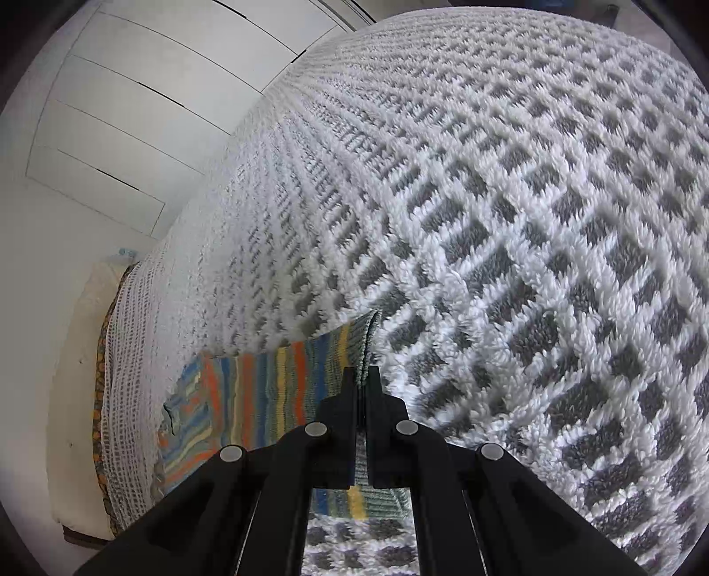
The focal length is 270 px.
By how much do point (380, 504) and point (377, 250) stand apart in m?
0.148

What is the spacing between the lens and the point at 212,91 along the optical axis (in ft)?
3.985

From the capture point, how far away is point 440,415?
11.9 centimetres

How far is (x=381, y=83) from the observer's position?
25.9cm

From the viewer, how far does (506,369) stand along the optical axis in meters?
0.102

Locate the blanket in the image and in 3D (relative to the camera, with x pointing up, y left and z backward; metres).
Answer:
(488, 222), at (0.042, -0.067, -0.127)

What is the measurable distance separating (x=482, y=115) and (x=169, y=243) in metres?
1.436

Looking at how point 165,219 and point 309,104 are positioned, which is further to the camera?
point 165,219

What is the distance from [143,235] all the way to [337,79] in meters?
2.421

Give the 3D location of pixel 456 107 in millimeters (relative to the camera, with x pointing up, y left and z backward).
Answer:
(153, -76, -163)

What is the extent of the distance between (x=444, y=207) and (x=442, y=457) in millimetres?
131

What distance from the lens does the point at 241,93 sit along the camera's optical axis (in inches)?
51.81

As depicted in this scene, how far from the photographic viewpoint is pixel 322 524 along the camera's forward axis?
0.129 meters

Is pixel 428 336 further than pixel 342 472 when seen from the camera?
Yes

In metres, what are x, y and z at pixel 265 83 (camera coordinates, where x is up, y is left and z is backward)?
(1.472, 0.625, -1.319)

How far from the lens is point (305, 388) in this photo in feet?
0.557

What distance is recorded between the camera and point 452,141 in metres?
0.156

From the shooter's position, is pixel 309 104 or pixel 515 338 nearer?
pixel 515 338
